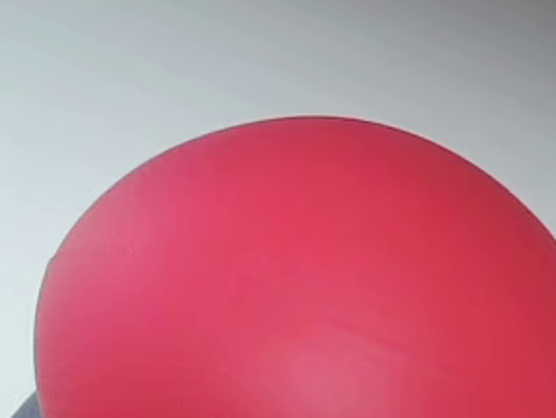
[request] Depth to the point at <317, 90>, please. Roughly is fine.
[reply] Looks like 6 inches.
[request] In this picture, how far from the camera is the point at <10, 102>? Roughly is fine.
[reply] About 6 inches.
[request] I need the actual distance from the point at <10, 102> to the point at <317, 90>, not the on-screen one. Roughly is fine.
[reply] 2 inches
[request] What's the distance to the point at <45, 4> from the camera position? Roughly is fine.
[reply] Estimated at 7 inches.
[request] Is it more than 2.8 inches from the camera to the point at <414, 24>?
[reply] yes
[request] i need the depth for the point at <264, 22>
Roughly is fine.
[reply] I'd say 6 inches.
[request] What's the z-distance of the point at <112, 79> from the camera? Roughly is fine.
[reply] It's 6 inches away.
[request] Can you tell how far the point at <242, 16> is from the camera? Roughly is fine.
[reply] 7 inches from the camera.
